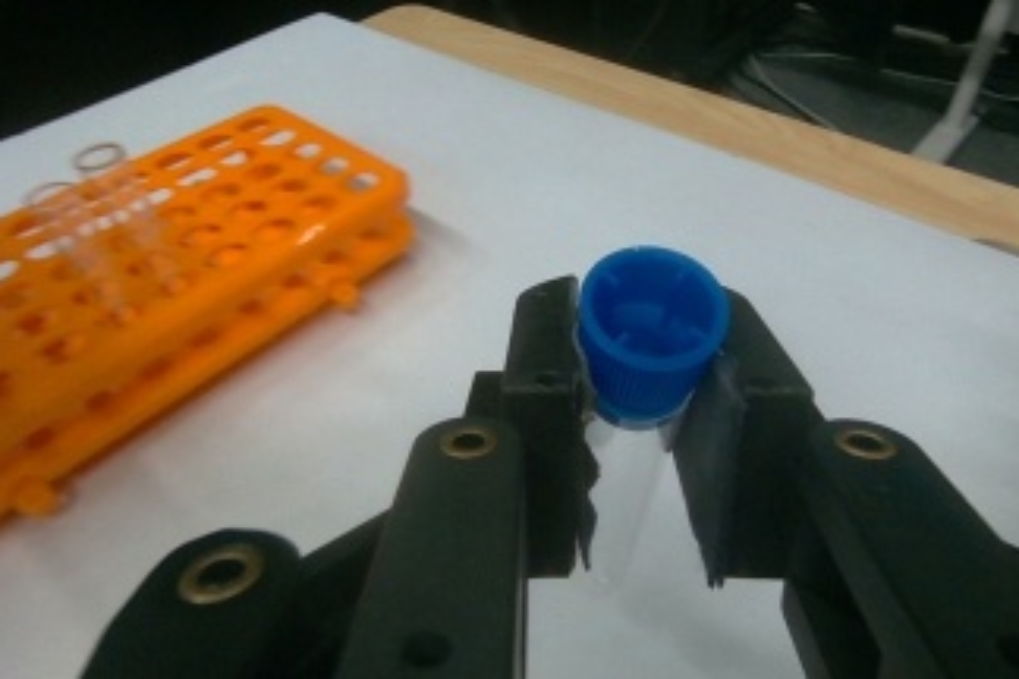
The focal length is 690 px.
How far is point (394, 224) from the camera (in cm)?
33.2
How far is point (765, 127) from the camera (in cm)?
47.1
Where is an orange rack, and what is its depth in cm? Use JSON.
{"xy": [77, 309], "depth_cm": 25.9}
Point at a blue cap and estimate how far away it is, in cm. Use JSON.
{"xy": [655, 312], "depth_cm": 8.9}
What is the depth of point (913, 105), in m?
1.679
